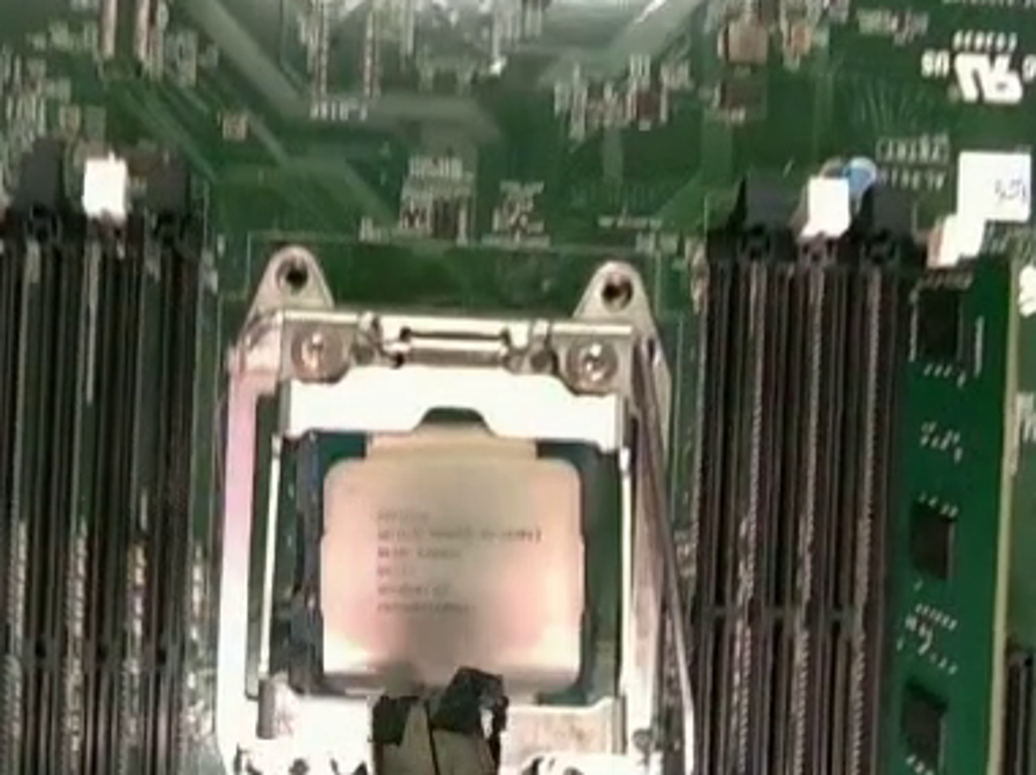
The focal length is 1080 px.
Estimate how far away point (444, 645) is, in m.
0.179
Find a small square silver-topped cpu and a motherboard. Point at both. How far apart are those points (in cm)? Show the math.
Small square silver-topped cpu: pixel (455, 534), depth: about 17.9 cm
Motherboard: pixel (594, 229), depth: about 18.8 cm
Difference across the image: about 5.7 cm
Depth difference = 18.8 - 17.9 = 0.9 cm
Total distance = sqrt(difference across the image^2 + depth difference^2) = sqrt(5.7^2 + 0.9^2) = 5.8 cm
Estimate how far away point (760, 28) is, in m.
0.187
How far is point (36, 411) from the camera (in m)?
0.184
